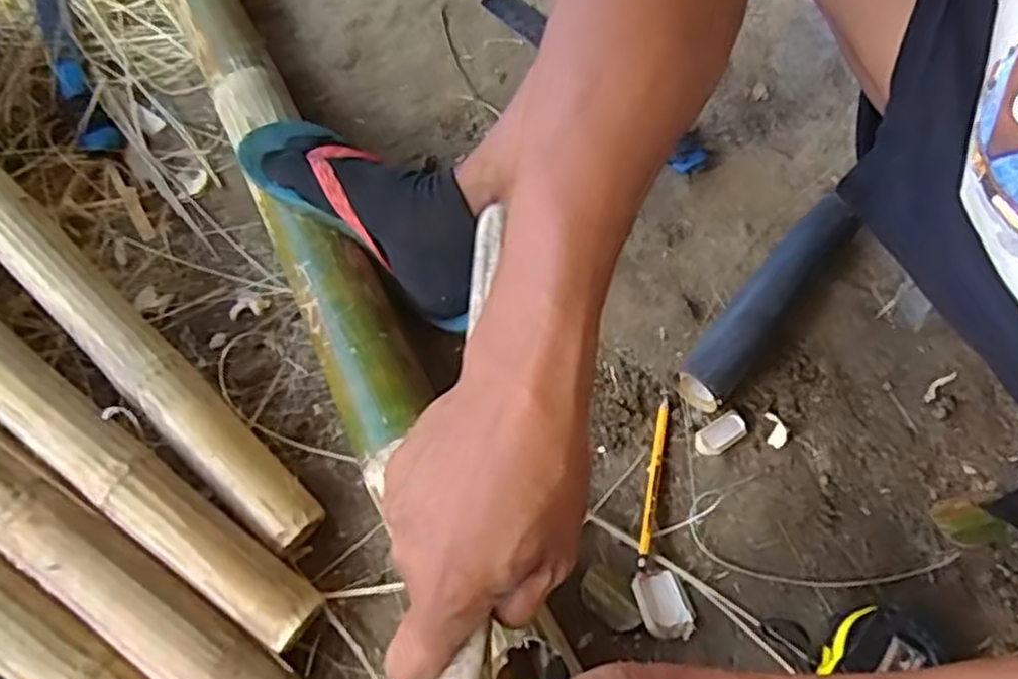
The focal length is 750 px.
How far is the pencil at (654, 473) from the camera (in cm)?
58.3
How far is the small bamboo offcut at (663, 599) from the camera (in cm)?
53.3
